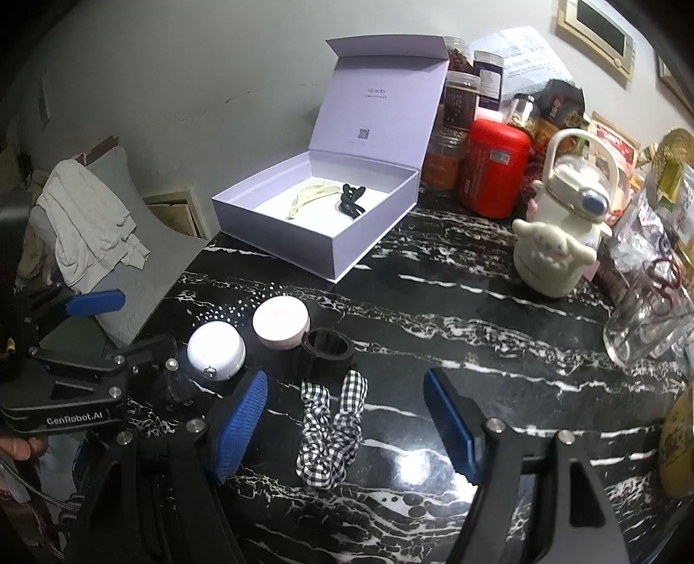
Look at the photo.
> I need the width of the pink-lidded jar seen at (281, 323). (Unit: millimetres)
50 millimetres
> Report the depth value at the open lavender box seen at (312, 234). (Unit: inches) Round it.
10 inches
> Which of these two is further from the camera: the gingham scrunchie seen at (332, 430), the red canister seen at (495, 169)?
The red canister
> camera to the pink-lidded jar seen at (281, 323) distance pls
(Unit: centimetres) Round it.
23 centimetres
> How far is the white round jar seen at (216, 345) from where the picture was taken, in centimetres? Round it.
20 centimetres
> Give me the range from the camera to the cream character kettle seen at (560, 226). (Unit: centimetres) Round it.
20 centimetres
